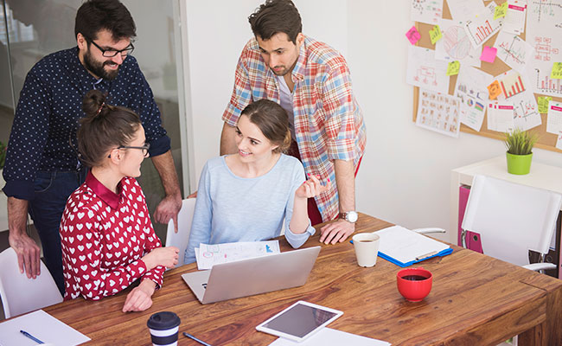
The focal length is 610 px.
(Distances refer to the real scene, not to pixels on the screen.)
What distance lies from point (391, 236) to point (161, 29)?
6.54 feet

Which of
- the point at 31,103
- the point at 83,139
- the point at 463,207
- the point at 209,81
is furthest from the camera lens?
the point at 209,81

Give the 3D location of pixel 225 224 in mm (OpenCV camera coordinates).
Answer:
(-206, 190, 2262)

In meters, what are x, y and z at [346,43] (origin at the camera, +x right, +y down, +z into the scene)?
(0.44, -0.87, 4.14)

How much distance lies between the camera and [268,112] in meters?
2.22

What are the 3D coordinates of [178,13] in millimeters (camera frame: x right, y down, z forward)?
(-589, -916, 3523)

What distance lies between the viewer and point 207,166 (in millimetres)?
2299

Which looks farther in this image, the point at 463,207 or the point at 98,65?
the point at 463,207

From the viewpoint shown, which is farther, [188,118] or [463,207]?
[188,118]

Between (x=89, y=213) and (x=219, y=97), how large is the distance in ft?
6.40

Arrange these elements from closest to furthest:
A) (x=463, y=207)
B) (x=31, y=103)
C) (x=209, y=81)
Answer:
(x=31, y=103) → (x=463, y=207) → (x=209, y=81)

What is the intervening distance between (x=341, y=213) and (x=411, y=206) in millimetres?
1650

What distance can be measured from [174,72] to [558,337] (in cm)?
253

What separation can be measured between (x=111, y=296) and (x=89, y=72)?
3.19 ft

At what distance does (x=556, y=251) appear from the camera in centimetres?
274

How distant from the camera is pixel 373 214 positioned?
4.23 metres

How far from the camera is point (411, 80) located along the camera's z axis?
12.2ft

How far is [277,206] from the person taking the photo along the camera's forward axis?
7.45 feet

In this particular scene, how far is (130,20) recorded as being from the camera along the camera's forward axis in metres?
2.26

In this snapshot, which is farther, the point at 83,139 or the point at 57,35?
the point at 57,35

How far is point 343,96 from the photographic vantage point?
95.8 inches

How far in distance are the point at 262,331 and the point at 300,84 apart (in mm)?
1219

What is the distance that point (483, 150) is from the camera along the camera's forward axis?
11.1 feet
